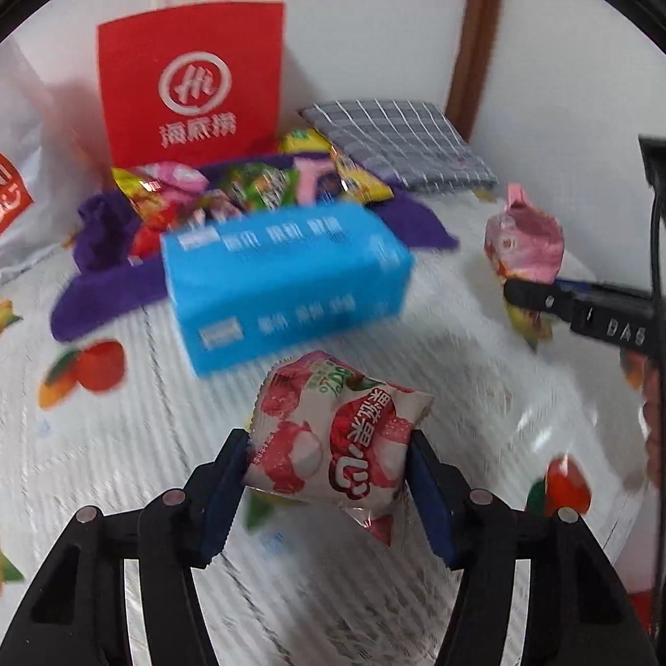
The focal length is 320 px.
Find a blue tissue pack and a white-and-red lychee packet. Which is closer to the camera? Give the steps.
Blue tissue pack: pixel (286, 287), depth ≈ 16.7 cm
White-and-red lychee packet: pixel (332, 441), depth ≈ 9.7 cm
Compare the depths: 9.7 < 16.7
Closer: white-and-red lychee packet
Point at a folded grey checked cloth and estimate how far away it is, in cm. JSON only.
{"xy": [398, 144], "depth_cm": 42.8}
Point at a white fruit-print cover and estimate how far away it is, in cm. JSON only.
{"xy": [76, 451], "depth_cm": 14.2}
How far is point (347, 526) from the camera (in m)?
0.140
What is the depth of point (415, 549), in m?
0.134
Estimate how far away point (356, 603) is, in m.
0.116
